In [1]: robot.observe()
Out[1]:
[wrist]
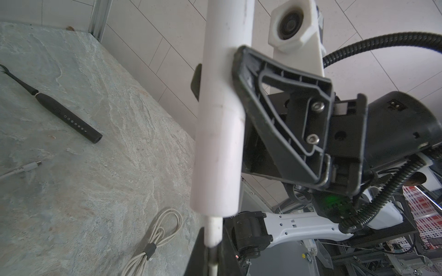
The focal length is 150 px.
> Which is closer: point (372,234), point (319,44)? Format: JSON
{"answer": "point (319,44)"}
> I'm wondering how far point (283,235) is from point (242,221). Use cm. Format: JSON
{"answer_cm": 9.2}
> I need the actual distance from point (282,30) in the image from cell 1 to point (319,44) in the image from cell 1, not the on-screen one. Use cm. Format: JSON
{"answer_cm": 3.2}
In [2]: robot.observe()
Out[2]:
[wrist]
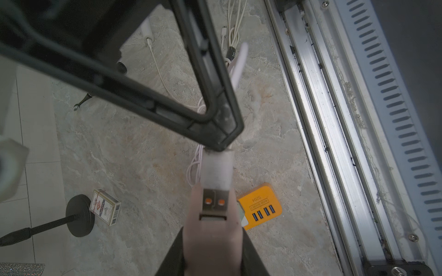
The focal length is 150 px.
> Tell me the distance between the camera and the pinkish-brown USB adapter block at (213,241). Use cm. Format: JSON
{"answer_cm": 6.7}
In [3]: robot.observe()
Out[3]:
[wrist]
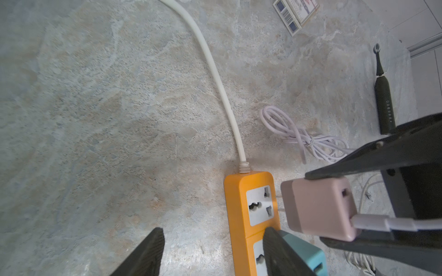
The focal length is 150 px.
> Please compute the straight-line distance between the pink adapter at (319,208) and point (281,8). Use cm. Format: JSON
{"answer_cm": 28.1}
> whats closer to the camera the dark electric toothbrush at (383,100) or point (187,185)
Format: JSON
{"answer": "point (187,185)"}
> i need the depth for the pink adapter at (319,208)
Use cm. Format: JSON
{"answer_cm": 13.3}
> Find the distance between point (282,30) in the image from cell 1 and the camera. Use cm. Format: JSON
{"answer_cm": 13.3}
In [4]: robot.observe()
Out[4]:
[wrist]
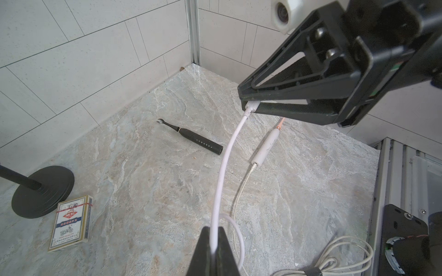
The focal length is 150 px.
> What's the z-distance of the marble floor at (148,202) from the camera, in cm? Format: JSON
{"answer_cm": 34.2}
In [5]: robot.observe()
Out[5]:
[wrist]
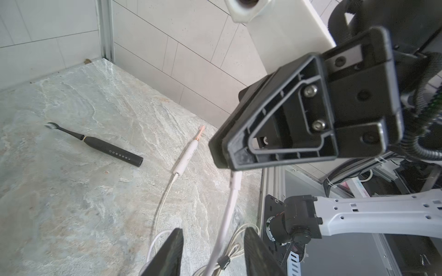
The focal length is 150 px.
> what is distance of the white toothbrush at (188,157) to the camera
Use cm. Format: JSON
{"answer_cm": 43.0}
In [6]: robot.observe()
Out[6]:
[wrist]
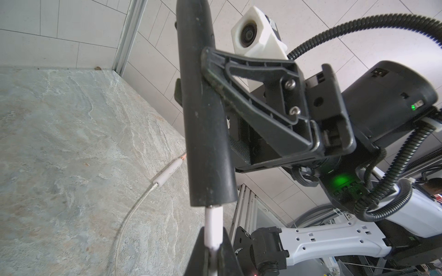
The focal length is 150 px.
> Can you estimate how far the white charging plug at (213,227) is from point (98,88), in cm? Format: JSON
{"answer_cm": 60.3}
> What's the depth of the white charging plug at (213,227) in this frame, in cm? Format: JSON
{"answer_cm": 7.4}
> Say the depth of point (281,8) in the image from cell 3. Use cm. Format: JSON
{"answer_cm": 24.7}
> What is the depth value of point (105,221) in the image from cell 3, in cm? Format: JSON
{"answer_cm": 12.7}
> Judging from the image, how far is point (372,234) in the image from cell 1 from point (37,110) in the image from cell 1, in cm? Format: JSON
{"answer_cm": 70.5}
